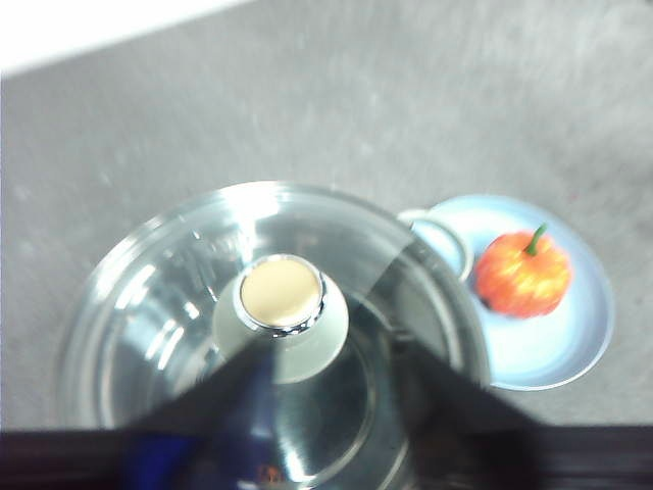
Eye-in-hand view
[request] am i right that the lid at column 164, row 306 is further from camera than the point at column 137, row 134
Return JSON.
[reply] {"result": false}
[request] am i right that the point at column 143, row 170 is further from camera than the point at column 150, row 335
Return JSON.
[reply] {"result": true}
[request] am i right that the point at column 350, row 105 is further from camera than the point at column 220, row 244
Return JSON.
[reply] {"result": true}
[request] am i right that the point at column 317, row 249 is further from camera than the point at column 547, row 80
Return JSON.
[reply] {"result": false}
[request] Using depth, how far is the lid at column 164, row 306 from the point at column 317, row 249? Report lengths in centimeters. Return JSON.
[reply] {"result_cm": 10.5}
[request] how far between the point at column 220, row 244 and the point at column 143, row 170
Report lengths in centimeters. Return JSON.
[reply] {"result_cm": 24.2}
